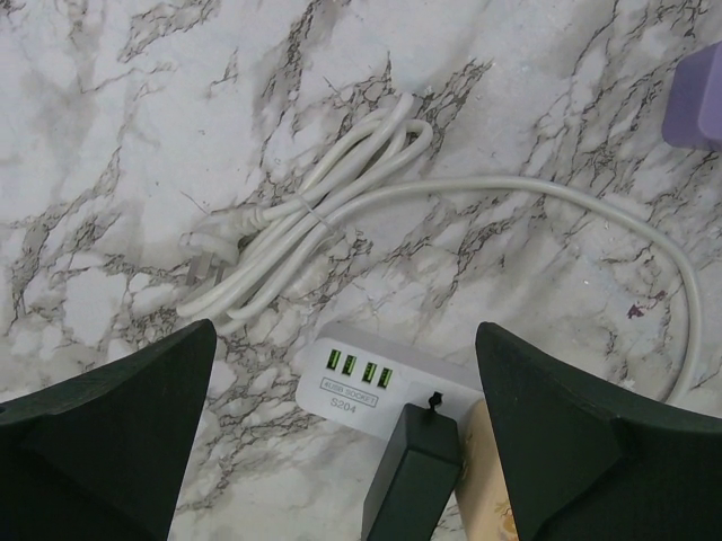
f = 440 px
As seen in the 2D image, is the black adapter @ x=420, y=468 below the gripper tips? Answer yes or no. yes
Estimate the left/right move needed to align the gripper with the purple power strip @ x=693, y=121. right by 17.3 cm
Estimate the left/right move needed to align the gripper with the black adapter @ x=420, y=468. right by 3.4 cm
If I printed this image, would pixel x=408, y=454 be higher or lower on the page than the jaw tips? lower
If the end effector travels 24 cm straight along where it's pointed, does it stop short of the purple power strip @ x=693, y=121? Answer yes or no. no
